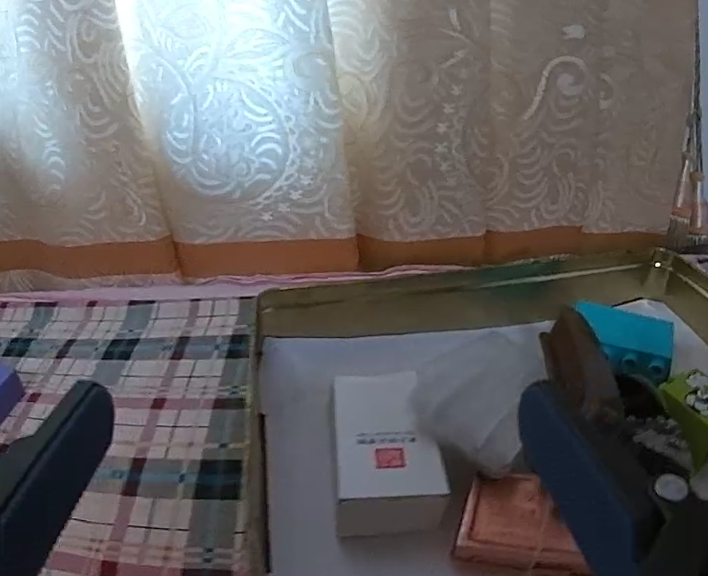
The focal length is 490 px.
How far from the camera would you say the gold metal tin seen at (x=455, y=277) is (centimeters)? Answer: Roughly 28.2 cm
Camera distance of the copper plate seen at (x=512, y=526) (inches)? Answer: Roughly 6.2 in
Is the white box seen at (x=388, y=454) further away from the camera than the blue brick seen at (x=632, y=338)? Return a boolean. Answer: False
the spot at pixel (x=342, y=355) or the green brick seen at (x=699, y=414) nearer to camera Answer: The green brick seen at (x=699, y=414)
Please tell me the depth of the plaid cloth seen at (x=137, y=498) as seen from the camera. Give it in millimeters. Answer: Roughly 193 mm
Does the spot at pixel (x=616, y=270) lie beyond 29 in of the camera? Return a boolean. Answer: False
